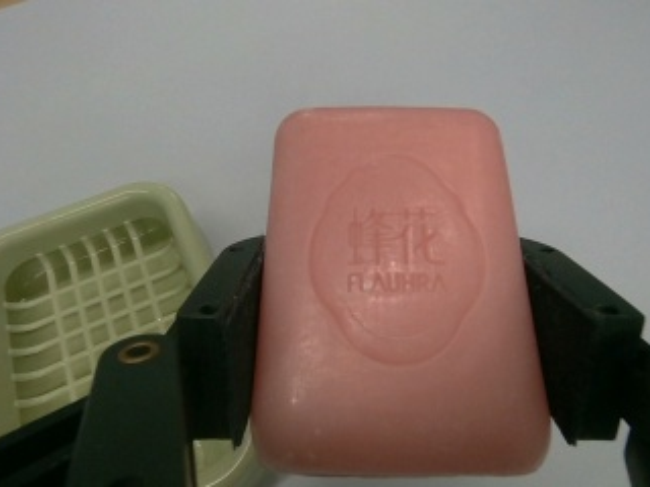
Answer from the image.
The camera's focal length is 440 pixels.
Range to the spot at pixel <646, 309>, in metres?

0.182 metres

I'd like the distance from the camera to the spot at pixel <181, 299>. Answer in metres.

0.172 metres

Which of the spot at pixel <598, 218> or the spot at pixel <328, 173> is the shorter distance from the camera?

the spot at pixel <328, 173>

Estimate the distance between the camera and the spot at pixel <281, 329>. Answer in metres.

0.080 metres

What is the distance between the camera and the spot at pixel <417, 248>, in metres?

0.082 metres

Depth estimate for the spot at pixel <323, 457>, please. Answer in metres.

0.073 metres

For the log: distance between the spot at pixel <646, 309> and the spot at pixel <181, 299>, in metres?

0.193 metres

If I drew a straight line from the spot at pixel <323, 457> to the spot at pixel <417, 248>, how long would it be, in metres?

0.040 metres

